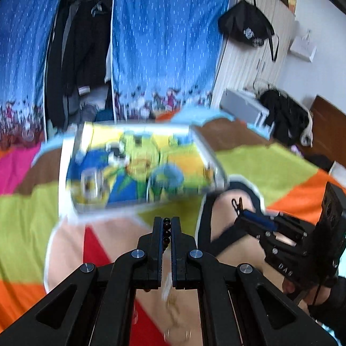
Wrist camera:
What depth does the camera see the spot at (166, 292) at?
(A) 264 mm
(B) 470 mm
A
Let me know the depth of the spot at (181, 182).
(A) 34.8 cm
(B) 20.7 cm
A
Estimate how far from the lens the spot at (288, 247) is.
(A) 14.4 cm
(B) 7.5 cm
A
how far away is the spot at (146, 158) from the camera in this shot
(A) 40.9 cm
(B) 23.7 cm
A
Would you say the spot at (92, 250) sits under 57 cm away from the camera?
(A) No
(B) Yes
B
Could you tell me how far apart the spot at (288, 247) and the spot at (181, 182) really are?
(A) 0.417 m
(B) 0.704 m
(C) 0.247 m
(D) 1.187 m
C
